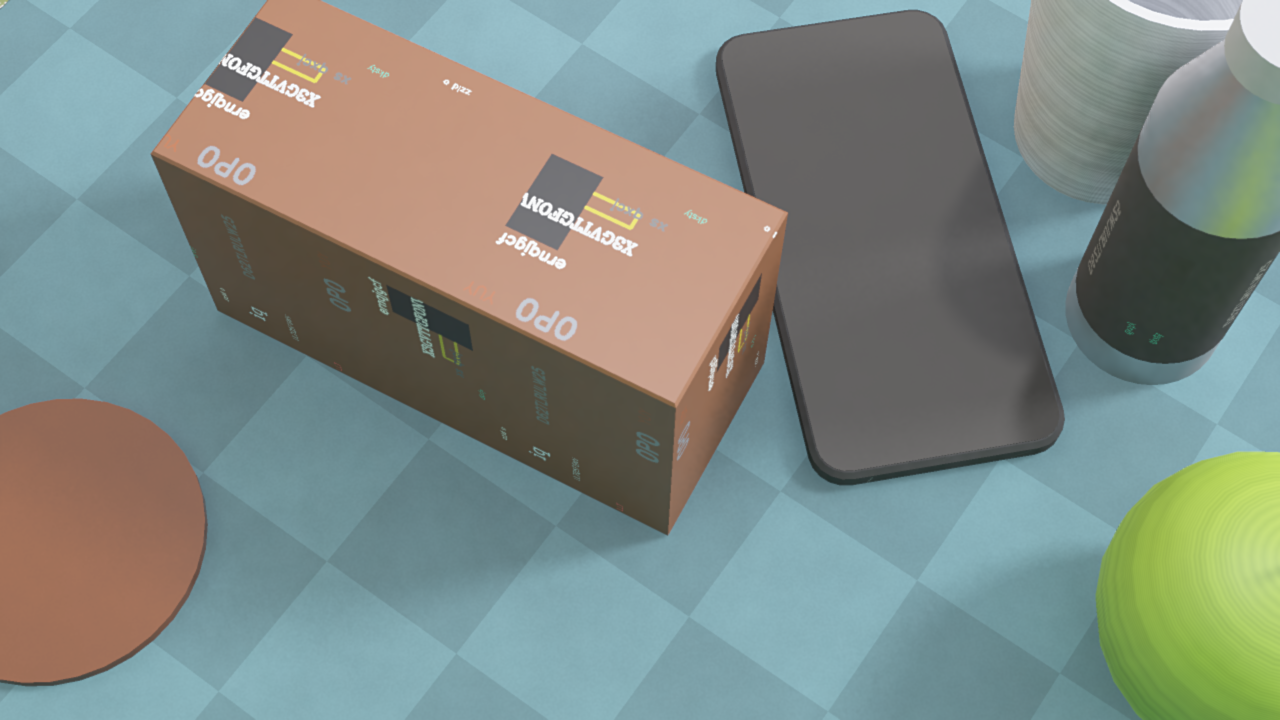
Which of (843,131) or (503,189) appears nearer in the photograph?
(503,189)

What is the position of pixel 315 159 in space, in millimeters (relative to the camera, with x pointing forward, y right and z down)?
(486, -85, -53)

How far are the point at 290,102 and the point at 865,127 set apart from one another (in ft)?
0.628

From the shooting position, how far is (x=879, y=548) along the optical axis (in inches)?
21.15

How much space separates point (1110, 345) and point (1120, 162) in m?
0.057

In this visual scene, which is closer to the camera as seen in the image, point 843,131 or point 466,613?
point 466,613

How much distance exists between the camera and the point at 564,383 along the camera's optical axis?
479mm

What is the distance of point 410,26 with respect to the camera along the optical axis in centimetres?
61.6

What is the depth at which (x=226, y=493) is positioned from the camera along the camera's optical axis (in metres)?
0.543

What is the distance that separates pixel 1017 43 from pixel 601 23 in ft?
0.454

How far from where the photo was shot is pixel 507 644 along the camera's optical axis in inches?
20.62

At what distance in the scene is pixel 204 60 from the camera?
0.609 metres

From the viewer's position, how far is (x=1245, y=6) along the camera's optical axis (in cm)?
43.7

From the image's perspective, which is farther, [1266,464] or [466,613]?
[466,613]

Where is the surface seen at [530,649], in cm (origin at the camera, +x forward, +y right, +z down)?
(52.3, -3.1, 8.2)

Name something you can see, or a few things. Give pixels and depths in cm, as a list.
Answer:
- box [476, 253]: 47.4 cm

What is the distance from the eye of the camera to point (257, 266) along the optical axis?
51.8 cm
